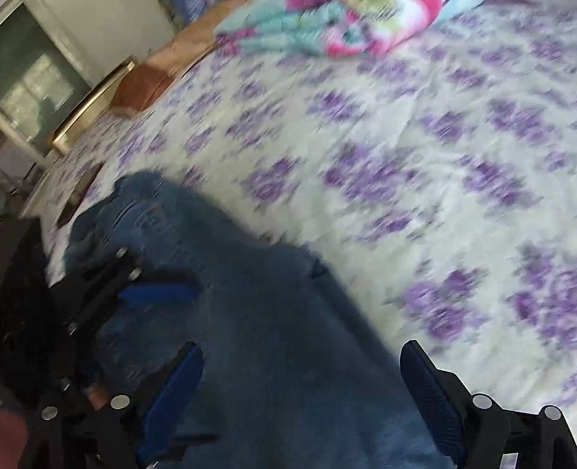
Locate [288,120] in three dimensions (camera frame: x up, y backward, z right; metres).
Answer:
(0.114, -0.264, -0.001)

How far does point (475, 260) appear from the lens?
5.58 inches

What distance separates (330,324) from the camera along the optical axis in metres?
0.144

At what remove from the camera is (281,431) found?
0.401ft

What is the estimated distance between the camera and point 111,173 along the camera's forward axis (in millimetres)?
419

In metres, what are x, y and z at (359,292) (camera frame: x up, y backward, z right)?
(-0.034, -0.161, 0.042)

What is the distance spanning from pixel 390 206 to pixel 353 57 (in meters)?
0.238

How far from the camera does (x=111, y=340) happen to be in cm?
17.2

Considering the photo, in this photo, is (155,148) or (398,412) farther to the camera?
(155,148)

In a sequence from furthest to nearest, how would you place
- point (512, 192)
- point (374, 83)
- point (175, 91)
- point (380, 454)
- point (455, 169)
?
point (175, 91) > point (374, 83) > point (455, 169) > point (512, 192) > point (380, 454)

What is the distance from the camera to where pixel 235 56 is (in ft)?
1.594

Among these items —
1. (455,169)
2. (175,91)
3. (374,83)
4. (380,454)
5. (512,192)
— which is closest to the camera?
(380,454)

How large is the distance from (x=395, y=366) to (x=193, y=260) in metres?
0.147

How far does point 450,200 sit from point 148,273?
219mm

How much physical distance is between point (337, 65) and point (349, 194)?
20.9 cm

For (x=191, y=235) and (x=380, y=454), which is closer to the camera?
(x=380, y=454)

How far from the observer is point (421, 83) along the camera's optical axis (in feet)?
0.806

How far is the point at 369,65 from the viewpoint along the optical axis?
0.277 meters

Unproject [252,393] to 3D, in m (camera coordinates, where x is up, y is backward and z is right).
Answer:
(-0.088, -0.139, -0.021)

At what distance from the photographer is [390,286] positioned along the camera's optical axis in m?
0.156

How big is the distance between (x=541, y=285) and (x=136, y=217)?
0.969 ft

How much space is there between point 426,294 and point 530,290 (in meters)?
0.069

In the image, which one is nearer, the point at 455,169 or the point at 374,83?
the point at 455,169
